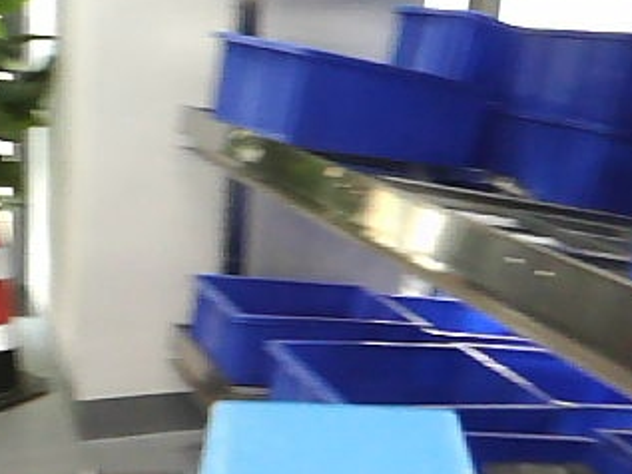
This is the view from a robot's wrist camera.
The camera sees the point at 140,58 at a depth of 2.51 meters.
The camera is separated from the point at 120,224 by 2.58 meters.
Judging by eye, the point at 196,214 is 2.61 meters from the camera.
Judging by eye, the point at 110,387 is 2.72 meters from the camera.
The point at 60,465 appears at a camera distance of 2.67 meters.
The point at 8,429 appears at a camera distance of 2.86 meters.
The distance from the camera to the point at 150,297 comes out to 2.68 meters.
